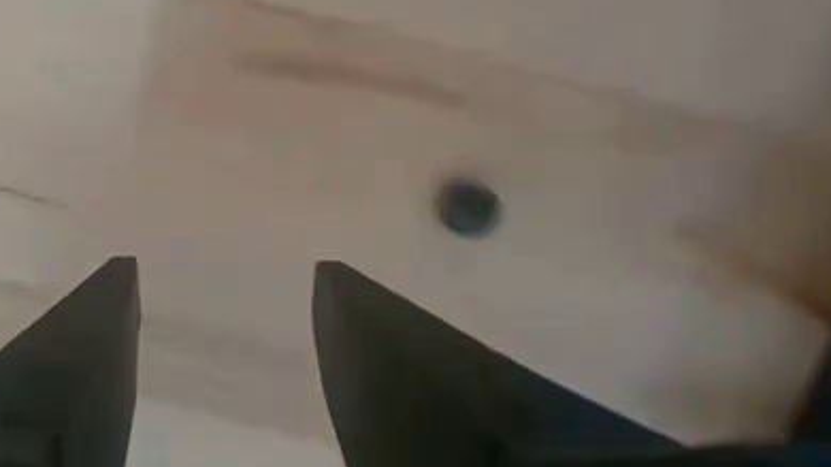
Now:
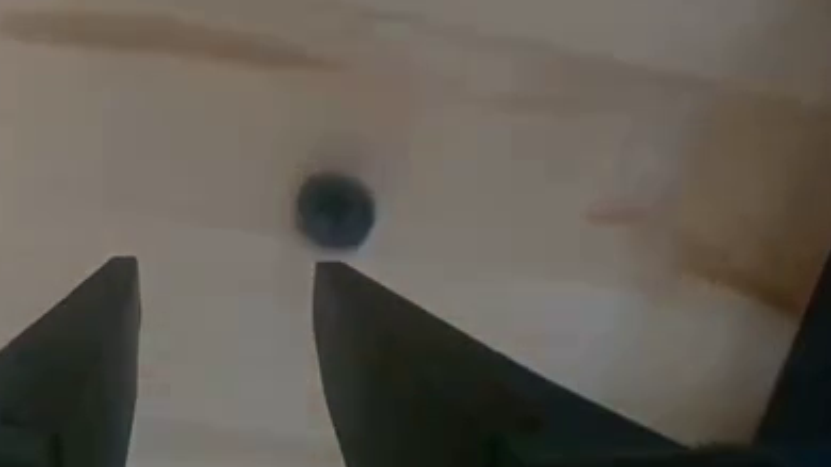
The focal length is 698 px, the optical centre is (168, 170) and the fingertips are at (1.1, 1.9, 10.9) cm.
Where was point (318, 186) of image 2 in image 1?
[454, 189]
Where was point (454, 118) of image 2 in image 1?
[565, 145]
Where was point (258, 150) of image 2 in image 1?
[412, 160]
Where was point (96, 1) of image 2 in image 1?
[307, 47]
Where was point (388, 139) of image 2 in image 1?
[512, 160]
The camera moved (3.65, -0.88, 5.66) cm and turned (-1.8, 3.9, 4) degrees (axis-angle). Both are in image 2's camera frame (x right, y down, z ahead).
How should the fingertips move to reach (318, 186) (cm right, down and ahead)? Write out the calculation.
Match in image 1: (454, 189)
Lens distortion: small
Corrected for the turn = (454, 189) rotated by (1.8, -3.9, -4) degrees = (400, 149)
Shift in x = 400 − 318 = 82 px
Pixels from centre = 400 − 168 = 232 px
Depth = (focal length × move right − pixels from centre × move ahead) / shift = (698 × 3.65 − 232 × 5.66) / 82 = (2547.7 − 1313.12) / 82 = 1234.58 / 82 = 15.1 cm
Right of the camera = (x − centre x) × depth / focal length = (318 − 168) × 15.1 / 698 = 3.2 cm
Down from the camera = (y − centre y) × depth / focal length = (186 − 170) × 15.1 / 698 = 0.3 cm
Offset = (right, down, depth) − fingertips = (3.2, 0.3, 15.1) − (1.1, 1.9, 10.9) = (2.1, -1.6, 4.2) cm
Would closing now pinch that exact spot? no
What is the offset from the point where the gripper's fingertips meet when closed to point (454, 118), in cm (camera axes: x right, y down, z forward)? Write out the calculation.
Match in image 1: (565, 145)
Lens distortion: small
Corrected for the turn = (565, 145) rotated by (1.8, -3.9, -4) degrees = (502, 99)
Shift in x = 502 − 454 = 48 px
Pixels from centre = 502 − 168 = 334 px
Depth = (focal length × move right − pixels from centre × move ahead) / shift = (698 × 3.65 − 334 × 5.66) / 48 = (2547.7 − 1890.44) / 48 = 657.26 / 48 = 13.7 cm
Right of the camera = (x − centre x) × depth / focal length = (454 − 168) × 13.7 / 698 = 5.6 cm
Down from the camera = (y − centre y) × depth / focal length = (118 − 170) × 13.7 / 698 = -1.0 cm
Offset = (right, down, depth) − fingertips = (5.6, -1.0, 13.7) − (1.1, 1.9, 10.9) = (4.5, -2.9, 2.8) cm
Would closing now pinch that exact spot? no
